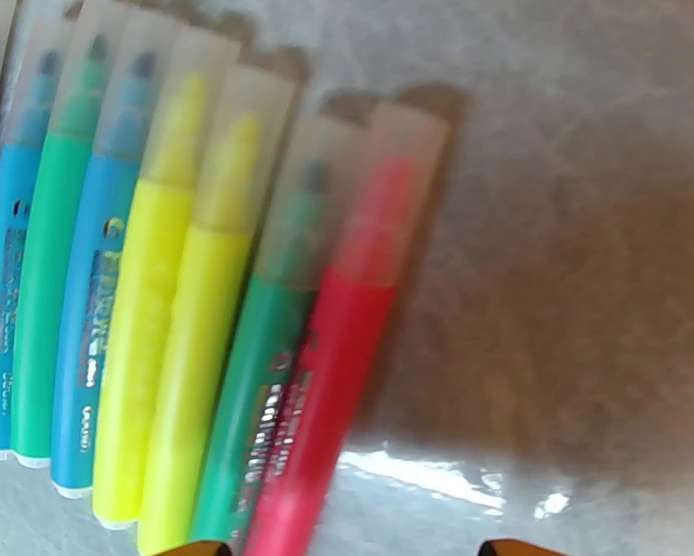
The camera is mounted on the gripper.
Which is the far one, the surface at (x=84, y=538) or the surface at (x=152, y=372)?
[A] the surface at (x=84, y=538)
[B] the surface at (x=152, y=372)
A

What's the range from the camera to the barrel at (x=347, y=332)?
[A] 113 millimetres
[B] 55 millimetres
A

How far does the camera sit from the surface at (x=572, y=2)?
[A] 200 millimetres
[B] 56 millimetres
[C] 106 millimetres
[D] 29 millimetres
C

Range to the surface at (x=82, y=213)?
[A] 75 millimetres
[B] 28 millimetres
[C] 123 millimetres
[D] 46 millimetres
C

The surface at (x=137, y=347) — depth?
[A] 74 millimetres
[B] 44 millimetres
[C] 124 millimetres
C

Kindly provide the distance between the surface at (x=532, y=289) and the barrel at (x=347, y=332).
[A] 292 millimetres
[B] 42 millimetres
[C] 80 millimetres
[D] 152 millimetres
B

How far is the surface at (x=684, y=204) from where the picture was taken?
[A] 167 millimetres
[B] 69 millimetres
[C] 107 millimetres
C

